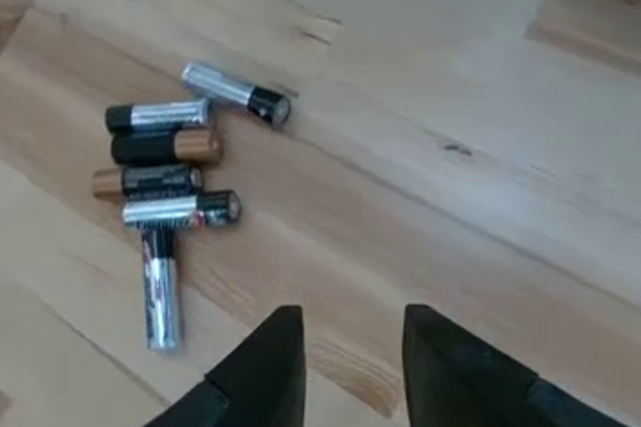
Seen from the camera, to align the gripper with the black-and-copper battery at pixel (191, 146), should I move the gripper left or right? left
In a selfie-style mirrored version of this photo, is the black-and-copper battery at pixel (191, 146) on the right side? yes
